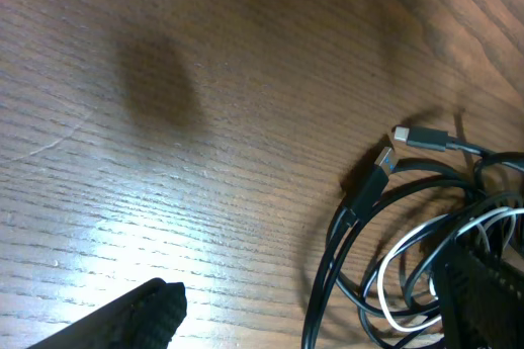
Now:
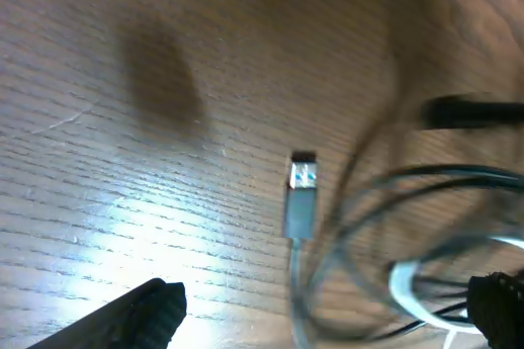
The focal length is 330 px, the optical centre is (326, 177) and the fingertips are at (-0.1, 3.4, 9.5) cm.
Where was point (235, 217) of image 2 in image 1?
[218, 236]
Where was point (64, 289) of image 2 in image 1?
[45, 314]
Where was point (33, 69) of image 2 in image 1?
[16, 97]
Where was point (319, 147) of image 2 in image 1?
[299, 165]
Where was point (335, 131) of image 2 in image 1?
[315, 149]
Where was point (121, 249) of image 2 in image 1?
[104, 271]
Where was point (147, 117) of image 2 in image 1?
[128, 141]
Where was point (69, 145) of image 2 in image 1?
[50, 170]
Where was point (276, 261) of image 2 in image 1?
[260, 277]
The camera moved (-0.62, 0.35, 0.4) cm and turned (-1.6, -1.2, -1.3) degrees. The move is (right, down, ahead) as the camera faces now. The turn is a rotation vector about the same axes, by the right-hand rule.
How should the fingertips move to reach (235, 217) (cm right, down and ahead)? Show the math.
In image 1: (218, 236)
Lens distortion: small
With the camera's turn undone = (218, 236) rotated by (1.6, 1.2, 1.3) degrees = (225, 224)
Shift in x = 225 − 235 = -10 px
Pixels from centre = 225 − 326 = -101 px
Depth = (focal length × move right − pixels from centre × move ahead) ÷ shift = (330 × (-0.62) − (-101) × 0.4) ÷ (-10) = (-204.6 − (-40.4)) ÷ (-10) = -164.2 ÷ (-10) = 16.4 cm
Right of the camera = (x − centre x) × depth ÷ focal length = (235 − 326) × 16.4 ÷ 330 = -4.5 cm
Down from the camera = (y − centre y) × depth ÷ focal length = (217 − 177) × 16.4 ÷ 330 = 2.0 cm
Offset = (right, down, depth) − fingertips = (-4.5, 2.0, 16.4) − (-0.1, 3.4, 9.5) = (-4.4, -1.4, 6.9) cm
Between the fingers? no
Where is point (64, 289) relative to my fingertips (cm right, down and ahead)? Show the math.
In image 1: (45, 314)
Lens distortion: small
With the camera's turn undone = (45, 314) rotated by (1.6, 1.2, 1.3) degrees = (57, 295)
Shift in x = 57 − 64 = -7 px, too small to triangulate
Depth ≈ 13.9 cm
Right of the camera ≈ -11.2 cm
Down from the camera ≈ 4.8 cm
Offset = (right, down, depth) − fingertips = (-11.2, 4.8, 13.9) − (-0.1, 3.4, 9.5) = (-11.1, 1.4, 4.4) cm
Between the fingers? no
